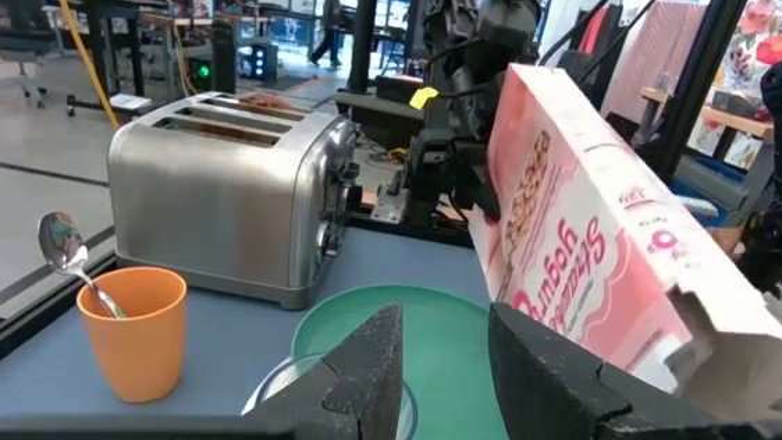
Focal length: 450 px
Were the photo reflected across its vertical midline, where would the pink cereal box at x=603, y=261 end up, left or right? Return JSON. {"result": "left"}
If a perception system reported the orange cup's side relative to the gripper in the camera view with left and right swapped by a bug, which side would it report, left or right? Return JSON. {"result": "right"}
